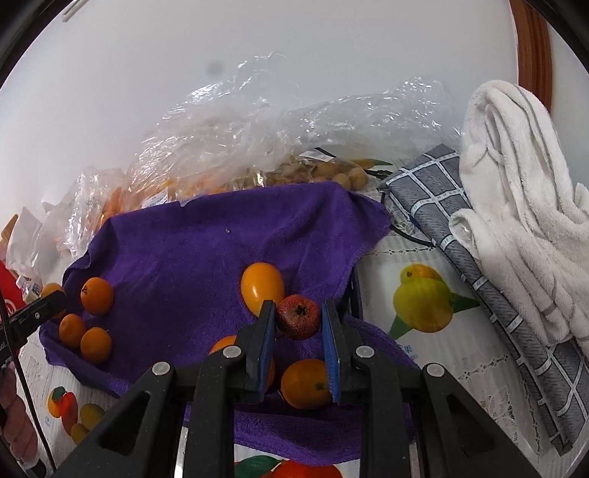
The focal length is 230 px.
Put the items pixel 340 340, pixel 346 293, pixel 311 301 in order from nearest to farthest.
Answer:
pixel 340 340 → pixel 311 301 → pixel 346 293

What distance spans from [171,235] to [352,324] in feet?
0.76

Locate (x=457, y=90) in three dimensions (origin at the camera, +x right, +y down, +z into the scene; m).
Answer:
(0.248, -0.234, 0.239)

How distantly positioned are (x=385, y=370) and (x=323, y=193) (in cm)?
17.3

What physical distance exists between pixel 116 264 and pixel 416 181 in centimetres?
36.2

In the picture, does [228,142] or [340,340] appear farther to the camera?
[228,142]

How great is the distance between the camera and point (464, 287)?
15.4cm

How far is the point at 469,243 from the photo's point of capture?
0.14m

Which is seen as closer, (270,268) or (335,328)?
(335,328)

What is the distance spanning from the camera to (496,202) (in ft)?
0.48

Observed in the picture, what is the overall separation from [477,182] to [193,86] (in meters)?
0.37

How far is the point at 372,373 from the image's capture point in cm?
6.3

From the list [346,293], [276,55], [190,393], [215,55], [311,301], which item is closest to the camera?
[190,393]

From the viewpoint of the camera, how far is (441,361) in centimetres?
11.7

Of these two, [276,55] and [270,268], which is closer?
[270,268]

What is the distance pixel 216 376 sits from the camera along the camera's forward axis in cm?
6.2

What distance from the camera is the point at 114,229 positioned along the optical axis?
0.856 feet

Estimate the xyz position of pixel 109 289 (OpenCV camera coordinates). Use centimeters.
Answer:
(-19.7, 5.1, 18.7)

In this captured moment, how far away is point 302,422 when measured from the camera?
8.4 centimetres

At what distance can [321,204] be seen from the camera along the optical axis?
0.697ft

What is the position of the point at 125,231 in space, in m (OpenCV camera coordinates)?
(-0.231, -0.013, 0.260)

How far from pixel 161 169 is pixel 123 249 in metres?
0.12

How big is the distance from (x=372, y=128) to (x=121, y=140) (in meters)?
0.40
